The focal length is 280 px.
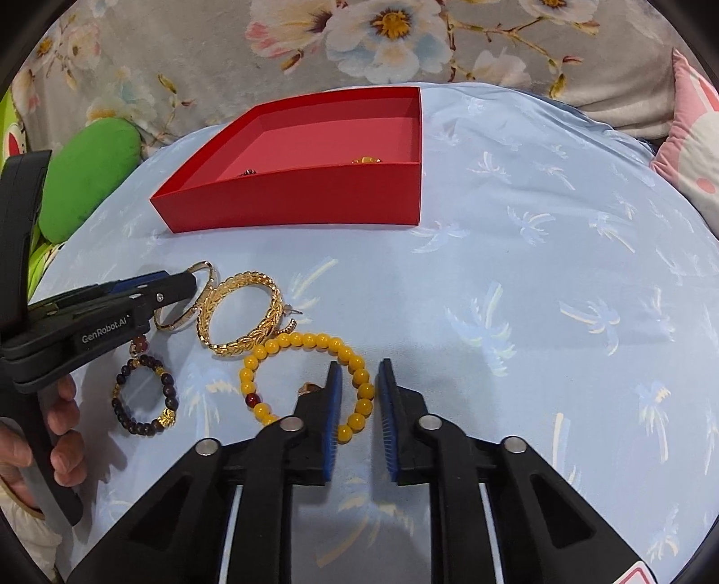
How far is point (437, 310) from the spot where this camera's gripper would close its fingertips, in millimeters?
52

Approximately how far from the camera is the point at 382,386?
0.106 metres

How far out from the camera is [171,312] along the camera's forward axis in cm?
16.7

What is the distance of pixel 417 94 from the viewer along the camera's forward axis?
0.279m

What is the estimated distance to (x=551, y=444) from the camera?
0.305 ft

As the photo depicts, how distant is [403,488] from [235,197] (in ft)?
0.690

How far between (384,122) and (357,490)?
376 millimetres

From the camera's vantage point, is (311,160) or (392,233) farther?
(311,160)

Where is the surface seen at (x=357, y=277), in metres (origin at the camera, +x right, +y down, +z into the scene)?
(-0.002, -0.014, 0.161)

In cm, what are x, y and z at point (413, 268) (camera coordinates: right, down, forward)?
(3.1, -2.0, 16.0)

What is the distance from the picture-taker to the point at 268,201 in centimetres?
18.4

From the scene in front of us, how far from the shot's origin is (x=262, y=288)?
167mm

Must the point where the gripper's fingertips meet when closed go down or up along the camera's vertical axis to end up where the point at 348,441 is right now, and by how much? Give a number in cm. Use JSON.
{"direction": "down", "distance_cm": 2.4}

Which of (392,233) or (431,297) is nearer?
(431,297)

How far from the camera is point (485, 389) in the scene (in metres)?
0.115

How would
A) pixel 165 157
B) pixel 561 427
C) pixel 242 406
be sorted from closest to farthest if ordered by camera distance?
pixel 561 427
pixel 242 406
pixel 165 157

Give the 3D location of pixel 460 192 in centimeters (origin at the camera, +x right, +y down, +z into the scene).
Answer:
(8.0, -8.8, 20.3)

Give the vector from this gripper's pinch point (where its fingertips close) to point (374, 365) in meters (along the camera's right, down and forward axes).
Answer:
(0.005, -0.006, 0.000)

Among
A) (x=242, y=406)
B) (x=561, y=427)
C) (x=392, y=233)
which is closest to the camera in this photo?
(x=561, y=427)

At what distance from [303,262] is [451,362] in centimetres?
10.7

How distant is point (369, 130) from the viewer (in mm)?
296

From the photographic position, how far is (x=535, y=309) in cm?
13.5

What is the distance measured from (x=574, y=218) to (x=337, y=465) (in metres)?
0.249

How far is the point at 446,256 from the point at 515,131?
0.889 feet

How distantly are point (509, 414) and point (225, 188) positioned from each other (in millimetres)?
226

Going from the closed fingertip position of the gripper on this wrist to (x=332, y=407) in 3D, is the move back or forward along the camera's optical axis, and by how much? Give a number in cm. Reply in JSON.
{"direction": "back", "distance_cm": 3.9}

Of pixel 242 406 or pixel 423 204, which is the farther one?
pixel 423 204
